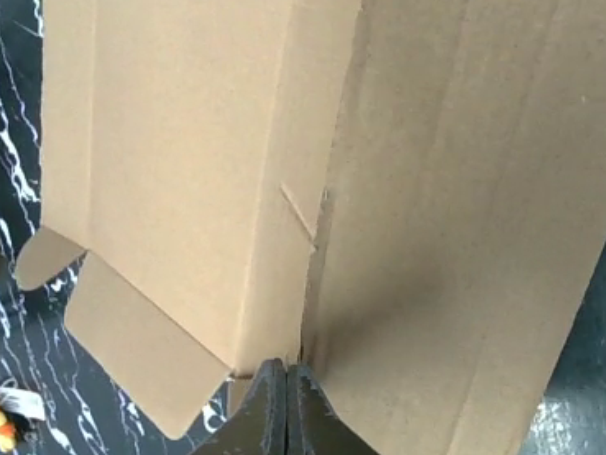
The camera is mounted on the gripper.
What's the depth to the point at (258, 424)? About 0.101 m
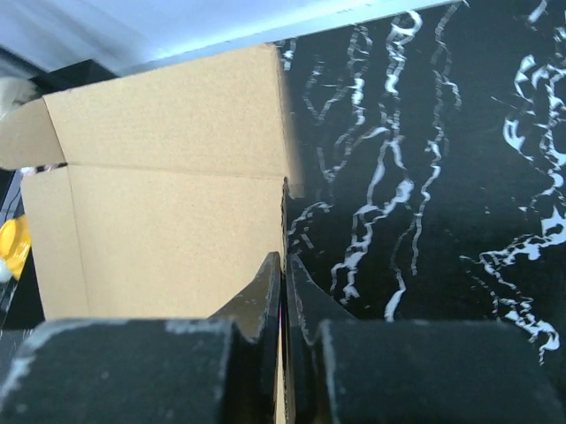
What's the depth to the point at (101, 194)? About 0.203 m
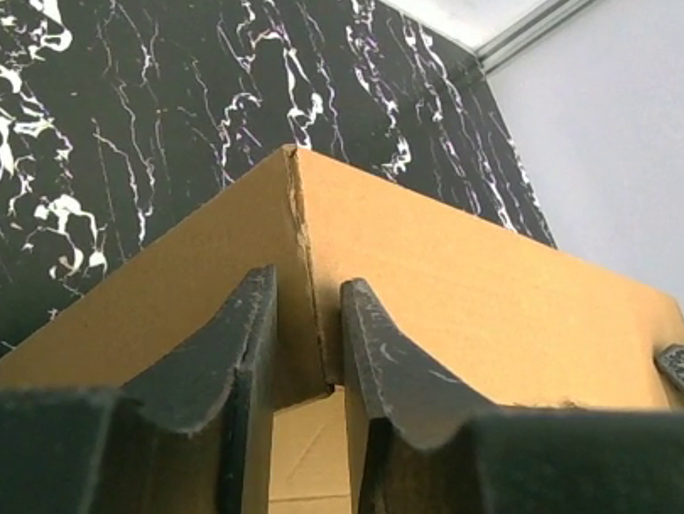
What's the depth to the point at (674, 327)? About 0.319 m
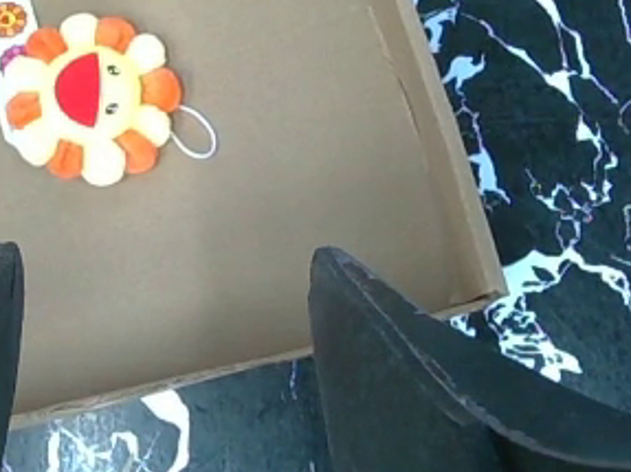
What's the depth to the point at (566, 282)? About 0.317 m
